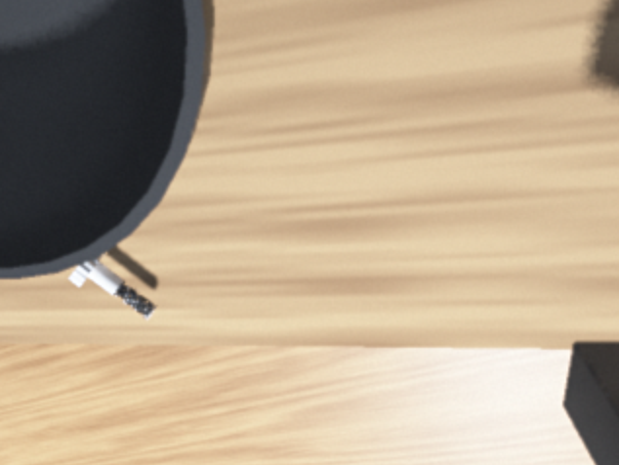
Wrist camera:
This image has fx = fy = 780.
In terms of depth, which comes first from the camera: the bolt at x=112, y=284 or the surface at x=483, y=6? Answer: the surface at x=483, y=6
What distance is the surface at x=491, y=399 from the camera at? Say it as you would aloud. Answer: eight inches
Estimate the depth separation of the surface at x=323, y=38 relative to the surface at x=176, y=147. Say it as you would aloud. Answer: one inch
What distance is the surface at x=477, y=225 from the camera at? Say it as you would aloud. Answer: seven inches
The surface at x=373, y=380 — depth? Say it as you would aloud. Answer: eight inches
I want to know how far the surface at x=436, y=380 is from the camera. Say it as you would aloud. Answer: eight inches
